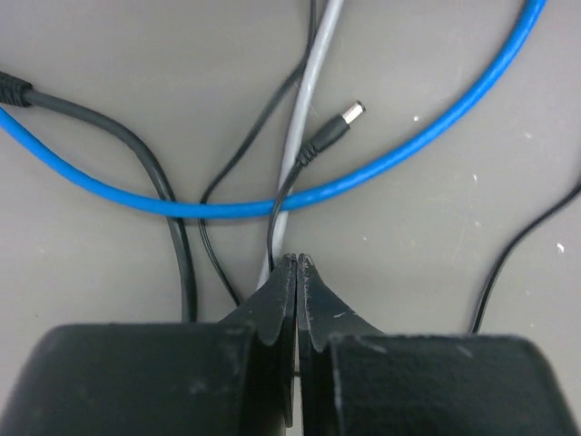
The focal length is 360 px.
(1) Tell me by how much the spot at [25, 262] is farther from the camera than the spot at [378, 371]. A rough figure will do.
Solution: 14 cm behind.
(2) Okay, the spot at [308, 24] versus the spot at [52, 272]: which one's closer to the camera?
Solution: That would be the spot at [308, 24].
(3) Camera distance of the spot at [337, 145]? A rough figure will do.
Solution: Maybe 15 cm.
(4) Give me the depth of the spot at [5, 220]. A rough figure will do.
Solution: The spot at [5, 220] sits about 17 cm away.
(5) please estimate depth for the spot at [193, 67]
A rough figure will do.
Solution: It's 16 cm away.
